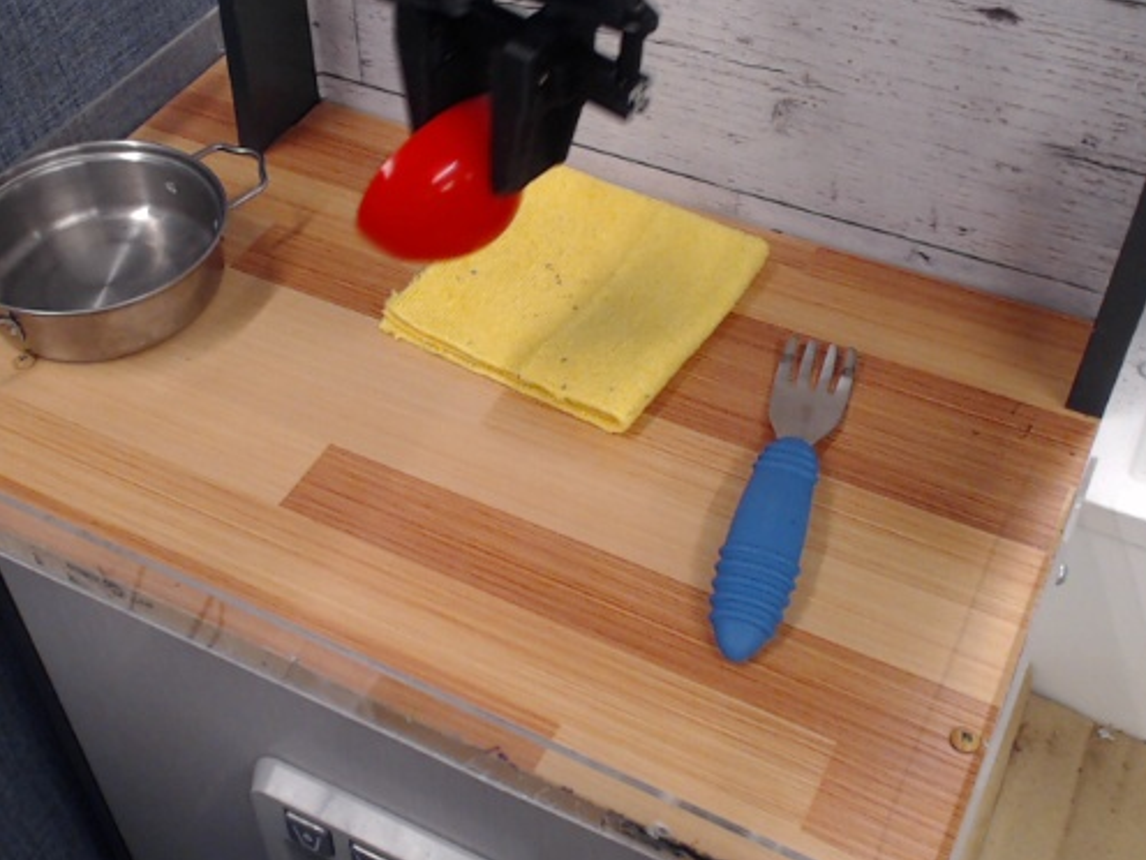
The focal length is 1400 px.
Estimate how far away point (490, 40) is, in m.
0.390
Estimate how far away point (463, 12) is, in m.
0.392
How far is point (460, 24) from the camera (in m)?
0.395
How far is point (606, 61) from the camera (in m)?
0.374
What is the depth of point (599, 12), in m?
0.357
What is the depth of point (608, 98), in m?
0.372
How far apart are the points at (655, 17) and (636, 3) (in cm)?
0.8
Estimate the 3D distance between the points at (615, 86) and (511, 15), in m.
0.042
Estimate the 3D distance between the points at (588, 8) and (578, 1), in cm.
0.4
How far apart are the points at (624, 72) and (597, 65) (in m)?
0.010
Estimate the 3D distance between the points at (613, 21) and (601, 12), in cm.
0.5
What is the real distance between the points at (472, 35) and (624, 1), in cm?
5.2
